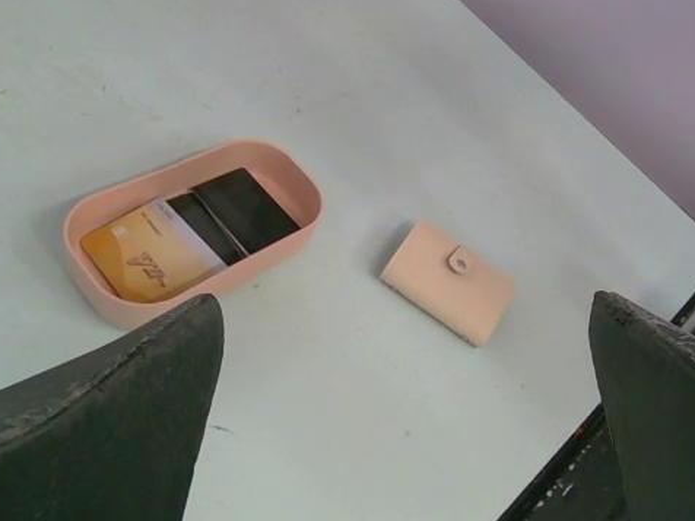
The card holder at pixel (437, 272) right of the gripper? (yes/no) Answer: Yes
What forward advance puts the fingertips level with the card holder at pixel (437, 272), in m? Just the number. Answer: 0.235
